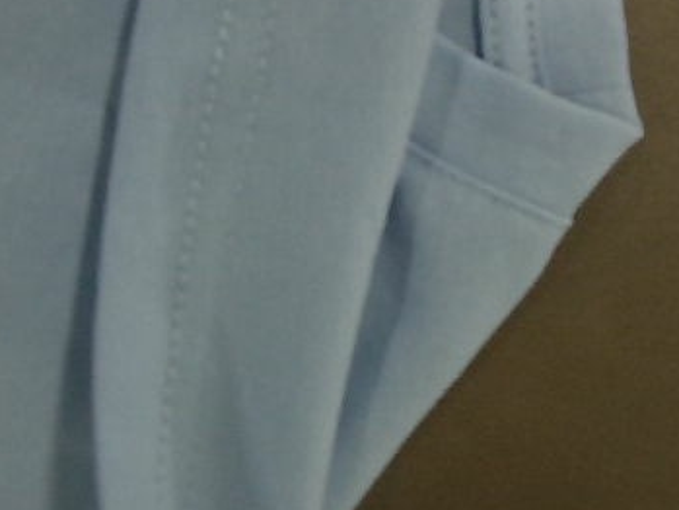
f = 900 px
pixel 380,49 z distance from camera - 137 mm
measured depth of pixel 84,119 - 135 mm
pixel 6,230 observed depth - 135 mm
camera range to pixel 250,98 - 137 mm
